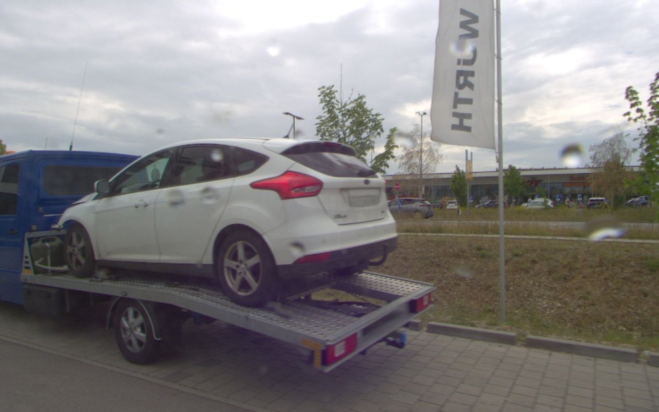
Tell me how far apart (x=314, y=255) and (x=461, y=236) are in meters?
12.7

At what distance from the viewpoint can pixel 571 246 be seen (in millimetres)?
11890

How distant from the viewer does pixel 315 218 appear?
356 centimetres

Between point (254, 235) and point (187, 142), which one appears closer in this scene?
point (254, 235)

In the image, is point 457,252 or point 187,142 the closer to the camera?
point 187,142

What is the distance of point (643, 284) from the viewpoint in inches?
390

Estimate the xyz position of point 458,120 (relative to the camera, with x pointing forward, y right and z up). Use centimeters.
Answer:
(995, 287, 183)

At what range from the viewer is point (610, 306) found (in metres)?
9.74

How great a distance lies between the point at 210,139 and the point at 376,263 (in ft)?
6.63

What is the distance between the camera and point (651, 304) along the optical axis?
373 inches

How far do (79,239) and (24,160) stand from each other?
159 cm

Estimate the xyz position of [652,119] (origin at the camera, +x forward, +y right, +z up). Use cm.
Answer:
(753, 542, 140)

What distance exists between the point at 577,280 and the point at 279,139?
30.8 feet

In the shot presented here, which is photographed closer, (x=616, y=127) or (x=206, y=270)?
(x=206, y=270)

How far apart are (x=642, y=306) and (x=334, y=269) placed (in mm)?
9012

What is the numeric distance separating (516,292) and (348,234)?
8.73 meters

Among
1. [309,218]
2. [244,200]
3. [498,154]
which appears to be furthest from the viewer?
[498,154]

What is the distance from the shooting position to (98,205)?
4.97 m

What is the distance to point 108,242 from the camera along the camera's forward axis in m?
4.84

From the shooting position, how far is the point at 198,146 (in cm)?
426

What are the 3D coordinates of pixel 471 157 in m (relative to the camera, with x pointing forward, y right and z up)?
(32.77, 10.35, 3.39)

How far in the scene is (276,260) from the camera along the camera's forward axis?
353cm

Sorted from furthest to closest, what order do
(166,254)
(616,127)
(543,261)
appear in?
1. (616,127)
2. (543,261)
3. (166,254)
